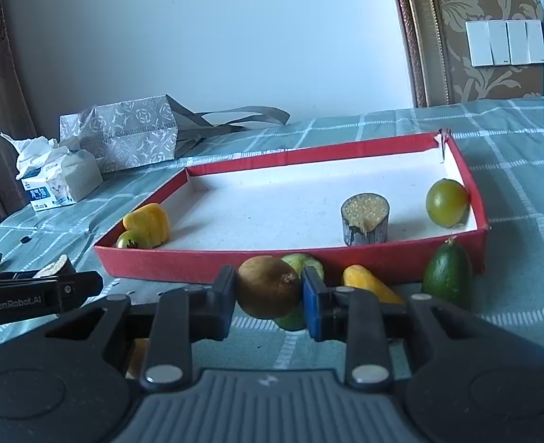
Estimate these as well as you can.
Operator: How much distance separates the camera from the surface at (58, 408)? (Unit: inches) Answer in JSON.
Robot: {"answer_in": 1.7}
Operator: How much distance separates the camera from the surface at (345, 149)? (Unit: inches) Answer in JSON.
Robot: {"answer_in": 14.6}
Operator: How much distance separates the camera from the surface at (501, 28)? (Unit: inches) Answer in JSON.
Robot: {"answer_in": 19.3}
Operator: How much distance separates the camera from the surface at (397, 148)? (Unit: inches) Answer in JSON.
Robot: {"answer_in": 13.9}
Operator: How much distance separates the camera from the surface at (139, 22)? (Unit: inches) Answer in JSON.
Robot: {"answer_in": 31.1}
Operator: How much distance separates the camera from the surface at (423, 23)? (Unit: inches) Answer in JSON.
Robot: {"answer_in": 21.2}
